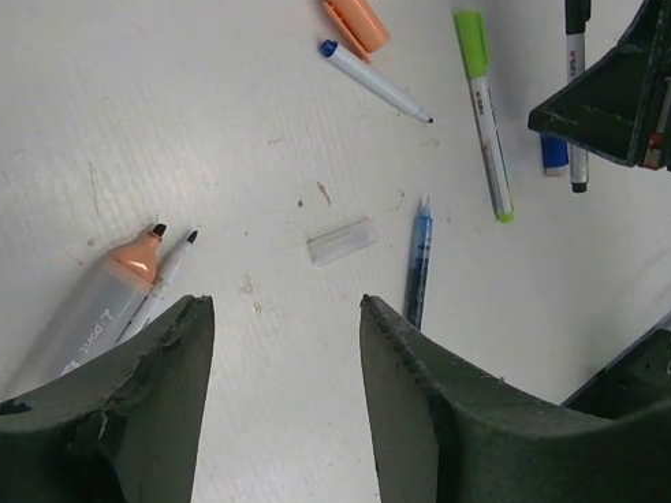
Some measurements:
If the arm swaps the places of the green cap at pixel (468, 21) and the orange cap at pixel (346, 4), which way does the green cap at pixel (468, 21) travel in the image, left or right?
left

If sunlight bounced off a mirror at the green cap at pixel (468, 21) and landed on the orange cap at pixel (346, 4), which way in the frame would the reflected light travel, right or left?
left

